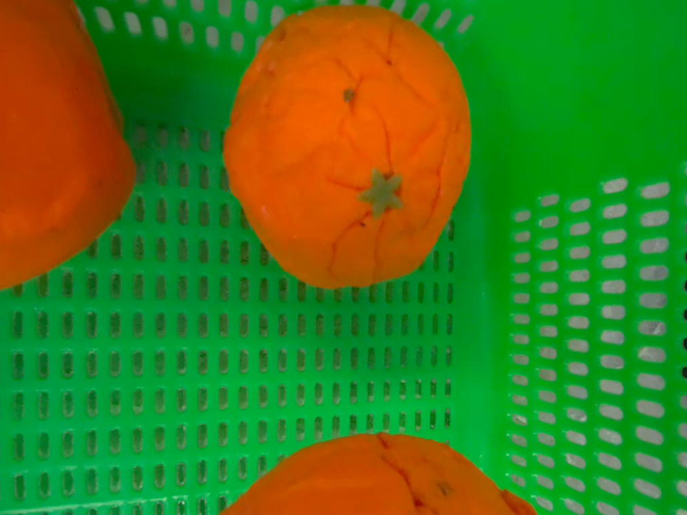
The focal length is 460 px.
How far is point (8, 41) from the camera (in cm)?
8.5
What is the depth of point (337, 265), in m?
0.117
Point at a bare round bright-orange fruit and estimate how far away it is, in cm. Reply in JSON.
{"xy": [349, 129], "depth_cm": 10.0}
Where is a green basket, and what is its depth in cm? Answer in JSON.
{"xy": [1, 453], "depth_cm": 14.0}
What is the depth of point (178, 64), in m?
0.144
